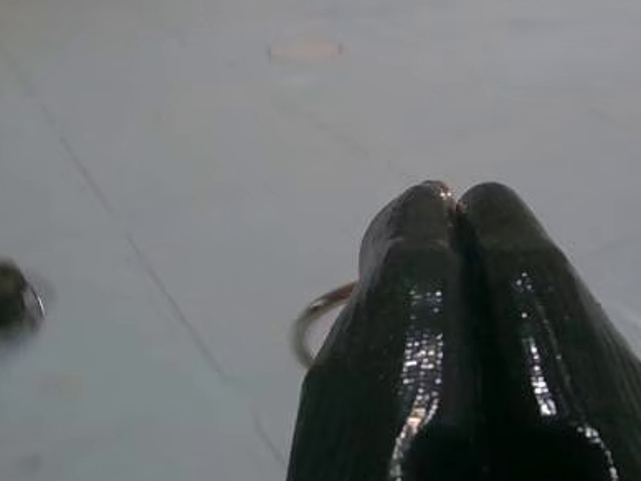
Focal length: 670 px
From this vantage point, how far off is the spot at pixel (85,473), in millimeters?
~159 mm.

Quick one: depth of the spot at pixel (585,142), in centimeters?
~28 cm.

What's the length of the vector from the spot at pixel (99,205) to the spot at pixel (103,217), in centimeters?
~1 cm.

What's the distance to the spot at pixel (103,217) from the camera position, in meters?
~0.25 m.

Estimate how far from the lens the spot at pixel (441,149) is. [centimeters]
~28 cm.

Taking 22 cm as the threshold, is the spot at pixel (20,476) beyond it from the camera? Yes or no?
No.

